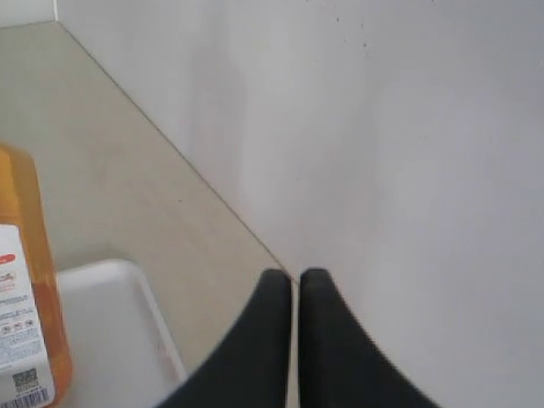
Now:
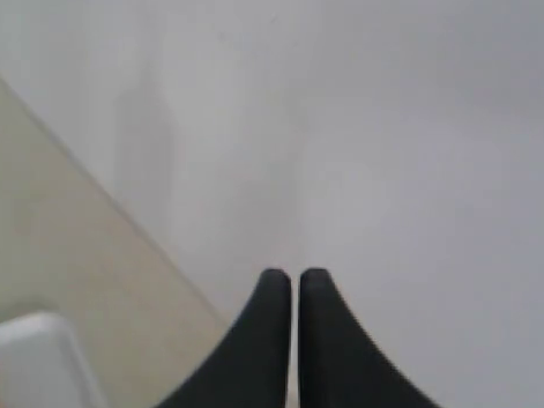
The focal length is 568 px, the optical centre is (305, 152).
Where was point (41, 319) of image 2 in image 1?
[115, 266]
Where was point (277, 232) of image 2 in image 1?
[352, 180]
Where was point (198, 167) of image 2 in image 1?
[268, 113]
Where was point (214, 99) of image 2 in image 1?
[285, 37]
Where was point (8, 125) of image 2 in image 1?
[87, 82]
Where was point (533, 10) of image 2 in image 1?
out of view
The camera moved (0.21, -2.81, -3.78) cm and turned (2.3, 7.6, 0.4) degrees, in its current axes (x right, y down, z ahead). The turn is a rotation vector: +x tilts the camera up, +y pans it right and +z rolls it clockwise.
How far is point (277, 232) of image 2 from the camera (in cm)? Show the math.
Same point in image 1: (352, 180)
Lens distortion: small
Without the rotation = (352, 180) rotated by (-2.3, -7.6, -0.4) degrees = (277, 203)
Parallax in y = 203 − 232 = -29 px
Pixels from centre = 203 − 152 = 51 px
Depth = (focal length × move down − pixels from centre × move ahead) ÷ parallax = (568 × (-2.81) − 51 × (-3.78)) ÷ (-29) = (-1596.08 − (-192.78)) ÷ (-29) = -1403.3 ÷ (-29) = 48.4 cm
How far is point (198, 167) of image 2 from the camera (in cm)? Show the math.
Same point in image 1: (268, 113)
Lens distortion: small
Without the rotation = (268, 113) rotated by (-2.3, -7.6, -0.4) degrees = (191, 136)
Parallax in y = 136 − 167 = -31 px
Pixels from centre = 136 − 152 = -16 px
Depth = (focal length × move down − pixels from centre × move ahead) ÷ parallax = (568 × (-2.81) − (-16) × (-3.78)) ÷ (-31) = (-1596.08 − 60.48) ÷ (-31) = -1656.56 ÷ (-31) = 53.4 cm
